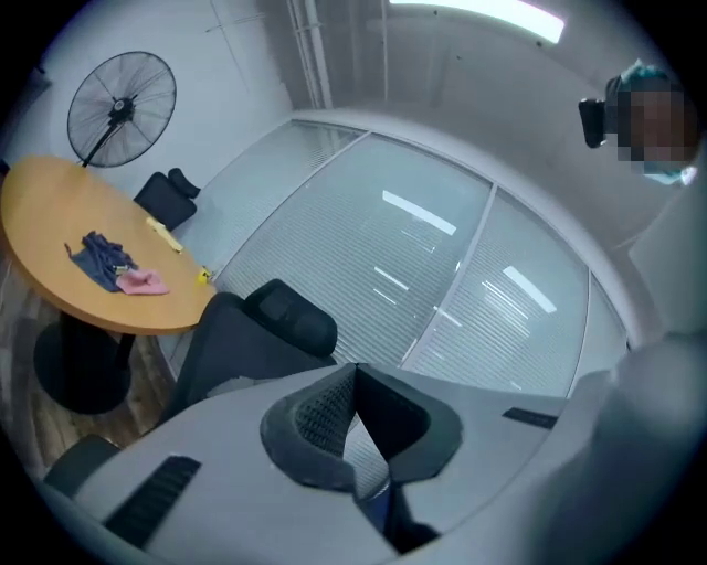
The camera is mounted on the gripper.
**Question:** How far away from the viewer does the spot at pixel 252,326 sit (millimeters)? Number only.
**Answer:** 471

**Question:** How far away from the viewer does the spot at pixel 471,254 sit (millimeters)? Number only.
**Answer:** 741

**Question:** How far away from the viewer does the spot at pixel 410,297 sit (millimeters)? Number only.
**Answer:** 725

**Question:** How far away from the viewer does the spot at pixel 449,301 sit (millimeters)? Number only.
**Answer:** 684

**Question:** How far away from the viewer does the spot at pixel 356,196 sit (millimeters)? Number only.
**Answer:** 910

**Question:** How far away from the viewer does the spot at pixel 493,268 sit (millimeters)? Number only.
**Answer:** 714

